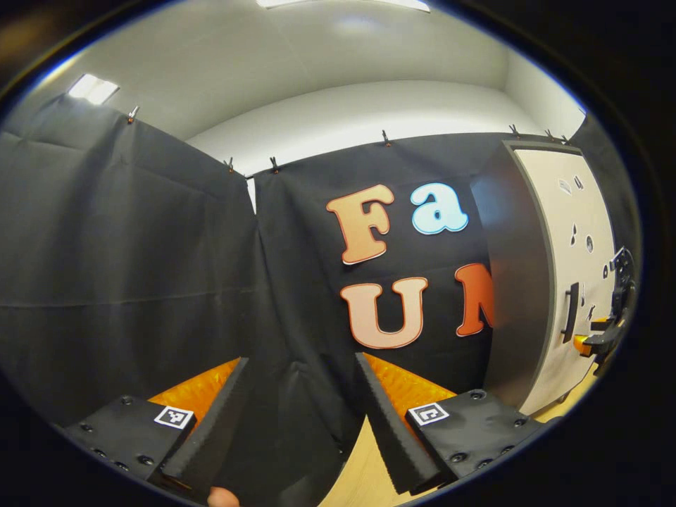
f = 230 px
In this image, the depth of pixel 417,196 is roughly 85.5 centimetres.
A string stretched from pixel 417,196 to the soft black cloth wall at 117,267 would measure 100.0 centimetres.
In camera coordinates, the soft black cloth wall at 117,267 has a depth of 29.1 centimetres.
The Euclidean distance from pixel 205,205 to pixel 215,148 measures 103.3 centimetres.
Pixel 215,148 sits 128.6 centimetres from the camera.
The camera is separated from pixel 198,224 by 59.2 centimetres.
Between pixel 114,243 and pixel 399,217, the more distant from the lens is pixel 399,217.
